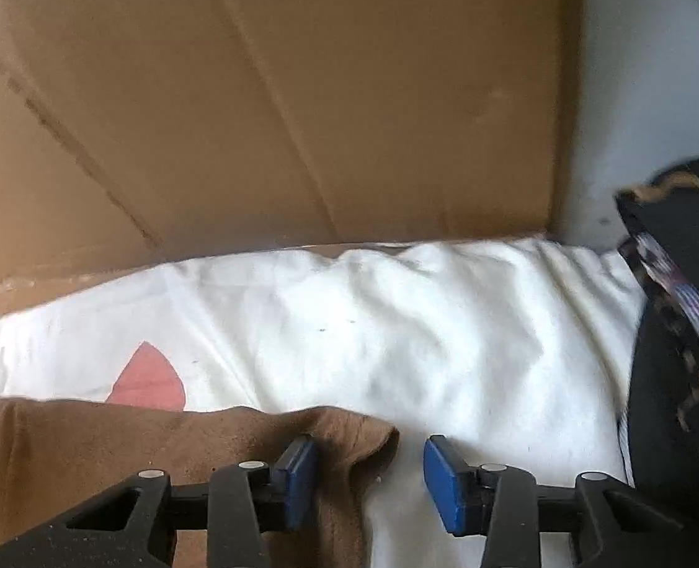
**From this vantage point, how far off is point (616, 533)? In centimetres, please.**
5.8 centimetres.

**What's farther from the viewpoint: point (361, 221) or point (387, 73)?**
Point (361, 221).

**Point (201, 65): how much farther than point (521, 5)? In centimetres, please.**
3.4 centimetres.

**What is the distance between point (387, 73) and point (655, 240), measured point to point? In centimetres, please.**
10.3 centimetres.

**What depth would a depth sensor at the camera report for point (658, 394)? In centimetres, please.**
11.9 centimetres.

**Does point (655, 240) lie beyond 20 centimetres of the camera?**
No.

